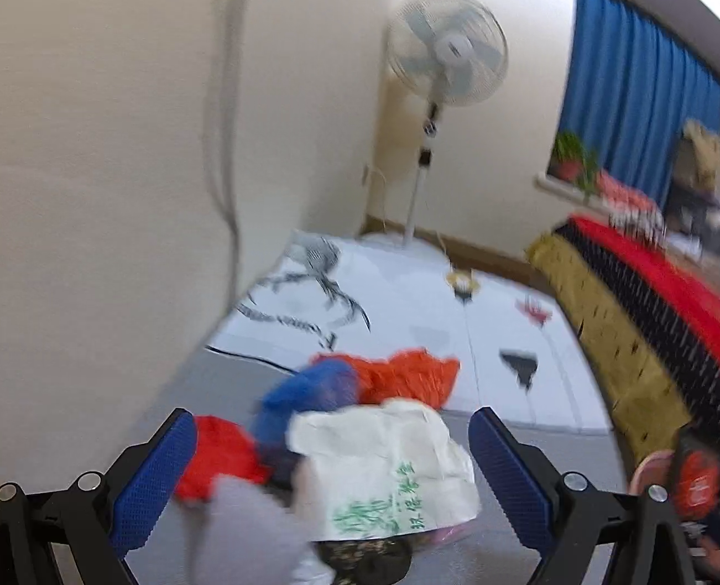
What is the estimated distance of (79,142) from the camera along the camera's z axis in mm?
121

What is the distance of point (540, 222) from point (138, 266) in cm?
165.9

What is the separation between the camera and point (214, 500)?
139 millimetres

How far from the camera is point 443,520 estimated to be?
0.177 m

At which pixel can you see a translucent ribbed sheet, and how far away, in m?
[246, 557], 0.122 m

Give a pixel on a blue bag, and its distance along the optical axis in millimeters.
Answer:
(307,402), 234 millimeters

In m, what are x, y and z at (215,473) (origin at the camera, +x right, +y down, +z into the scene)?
(-0.092, 0.116, 0.183)

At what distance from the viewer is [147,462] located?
0.067 metres

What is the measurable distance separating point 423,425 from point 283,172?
0.366m

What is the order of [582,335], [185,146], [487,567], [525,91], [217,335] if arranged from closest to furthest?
[487,567]
[185,146]
[217,335]
[582,335]
[525,91]

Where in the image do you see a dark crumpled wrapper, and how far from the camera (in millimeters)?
(368, 565), 149 millimeters

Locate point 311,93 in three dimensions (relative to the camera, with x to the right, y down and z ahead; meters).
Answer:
(-0.068, -0.303, 0.450)

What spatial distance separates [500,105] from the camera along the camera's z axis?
123.6 centimetres

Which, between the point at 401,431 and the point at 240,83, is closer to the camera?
the point at 401,431

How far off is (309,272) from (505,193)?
4.172 ft

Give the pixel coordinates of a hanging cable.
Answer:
[224, 147]

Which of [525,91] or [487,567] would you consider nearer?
[487,567]

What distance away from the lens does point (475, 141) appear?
1.334 meters

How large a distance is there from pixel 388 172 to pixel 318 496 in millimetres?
1472

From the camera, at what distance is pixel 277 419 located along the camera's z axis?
234 millimetres

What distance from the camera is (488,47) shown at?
2.943 ft
